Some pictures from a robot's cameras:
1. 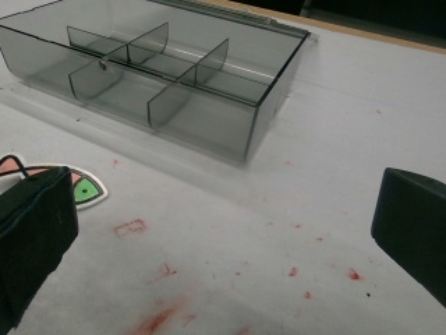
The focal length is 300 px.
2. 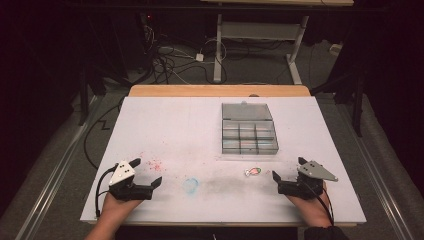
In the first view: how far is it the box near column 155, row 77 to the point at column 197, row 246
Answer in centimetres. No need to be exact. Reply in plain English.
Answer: 9 cm
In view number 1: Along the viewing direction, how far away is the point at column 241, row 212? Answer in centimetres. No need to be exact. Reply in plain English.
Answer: Looks like 16 cm.
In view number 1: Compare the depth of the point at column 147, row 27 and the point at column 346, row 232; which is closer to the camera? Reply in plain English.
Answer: The point at column 346, row 232 is nearer.
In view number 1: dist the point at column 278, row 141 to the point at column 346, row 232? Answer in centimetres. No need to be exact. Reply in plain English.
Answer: approx 7 cm
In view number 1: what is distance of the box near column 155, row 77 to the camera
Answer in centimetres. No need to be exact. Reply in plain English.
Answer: The camera is 15 cm from the box near column 155, row 77.
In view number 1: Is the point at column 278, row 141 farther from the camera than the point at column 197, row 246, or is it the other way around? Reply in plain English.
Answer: The point at column 278, row 141 is deeper.
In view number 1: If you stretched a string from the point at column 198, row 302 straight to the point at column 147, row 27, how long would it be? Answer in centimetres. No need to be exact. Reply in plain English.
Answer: approx 25 cm
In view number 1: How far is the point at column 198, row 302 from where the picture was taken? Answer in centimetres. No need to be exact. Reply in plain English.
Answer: It's 12 cm away.
